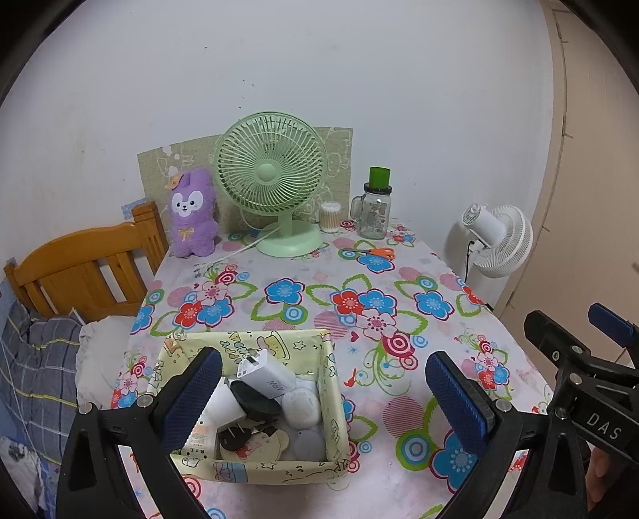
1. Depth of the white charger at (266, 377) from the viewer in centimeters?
25.8 cm
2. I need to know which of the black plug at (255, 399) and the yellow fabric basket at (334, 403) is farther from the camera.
the black plug
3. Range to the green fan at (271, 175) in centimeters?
40.9 cm
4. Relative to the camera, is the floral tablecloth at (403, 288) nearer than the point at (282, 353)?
no
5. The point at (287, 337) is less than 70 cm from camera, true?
yes
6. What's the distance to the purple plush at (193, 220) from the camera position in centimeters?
52.5 cm
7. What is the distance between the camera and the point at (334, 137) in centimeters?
59.0 cm
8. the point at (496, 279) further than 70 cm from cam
yes
